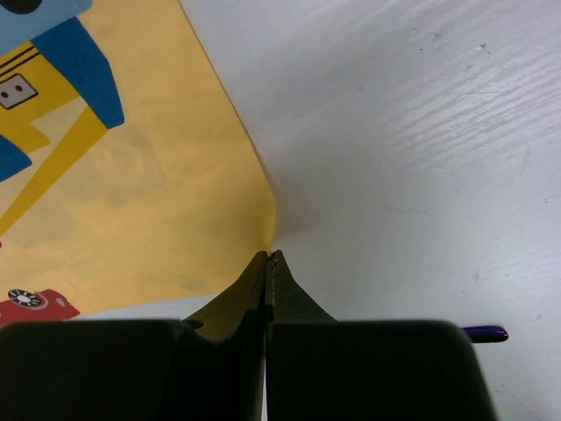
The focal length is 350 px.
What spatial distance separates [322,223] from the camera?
15.3 centimetres

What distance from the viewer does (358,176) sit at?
138 mm

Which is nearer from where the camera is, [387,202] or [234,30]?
[234,30]

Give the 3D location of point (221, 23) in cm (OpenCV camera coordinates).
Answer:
(-2.0, -6.2, 11.3)

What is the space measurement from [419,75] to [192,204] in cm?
10.3

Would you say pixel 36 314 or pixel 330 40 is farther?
pixel 36 314

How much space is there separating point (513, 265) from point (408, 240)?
0.049 metres

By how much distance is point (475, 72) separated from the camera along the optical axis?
0.367 feet

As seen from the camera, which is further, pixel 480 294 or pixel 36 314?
pixel 36 314

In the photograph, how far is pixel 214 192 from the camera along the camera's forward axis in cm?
14.9

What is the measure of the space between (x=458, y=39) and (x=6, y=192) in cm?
19.9

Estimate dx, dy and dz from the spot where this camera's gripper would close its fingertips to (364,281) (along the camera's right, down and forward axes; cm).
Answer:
(4.5, 1.4, 2.0)

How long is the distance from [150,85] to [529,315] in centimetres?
19.9

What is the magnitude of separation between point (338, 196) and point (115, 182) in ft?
0.321

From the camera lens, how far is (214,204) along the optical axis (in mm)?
153

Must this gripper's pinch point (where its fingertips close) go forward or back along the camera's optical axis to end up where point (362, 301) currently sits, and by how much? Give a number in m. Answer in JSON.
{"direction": "forward", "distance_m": 0.028}

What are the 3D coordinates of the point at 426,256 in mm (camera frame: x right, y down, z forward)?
(65, 20, 156)

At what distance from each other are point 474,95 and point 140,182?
0.440 ft

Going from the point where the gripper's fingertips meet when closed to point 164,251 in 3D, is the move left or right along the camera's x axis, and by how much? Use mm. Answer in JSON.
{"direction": "left", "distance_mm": 54}

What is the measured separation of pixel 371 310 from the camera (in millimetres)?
180

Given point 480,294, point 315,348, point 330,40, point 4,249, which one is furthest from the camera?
point 4,249

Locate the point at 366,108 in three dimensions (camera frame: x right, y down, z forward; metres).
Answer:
(0.030, -0.037, 0.122)

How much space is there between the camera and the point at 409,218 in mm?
146

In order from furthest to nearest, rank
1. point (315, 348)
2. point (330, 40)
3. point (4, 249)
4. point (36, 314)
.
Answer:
point (36, 314)
point (4, 249)
point (330, 40)
point (315, 348)

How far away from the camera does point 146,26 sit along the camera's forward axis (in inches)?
4.51

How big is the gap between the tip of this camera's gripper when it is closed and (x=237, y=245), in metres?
0.023

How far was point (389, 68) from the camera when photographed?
0.375 feet
